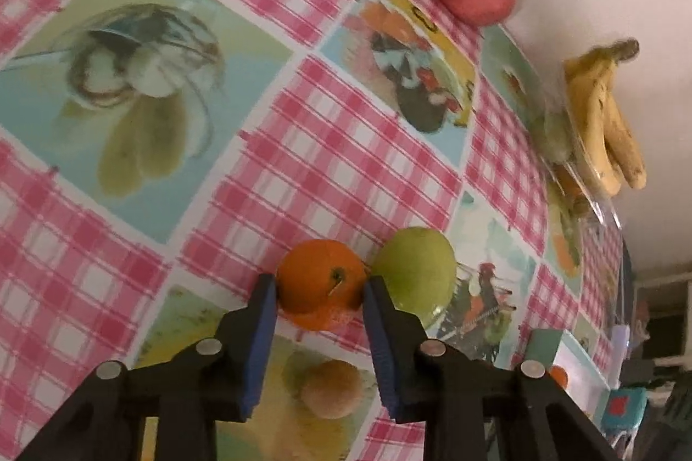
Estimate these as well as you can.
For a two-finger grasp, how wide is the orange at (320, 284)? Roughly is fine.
0.04 m
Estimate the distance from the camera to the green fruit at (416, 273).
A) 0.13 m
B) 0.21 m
A)
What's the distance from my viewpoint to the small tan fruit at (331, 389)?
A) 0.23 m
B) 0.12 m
B)
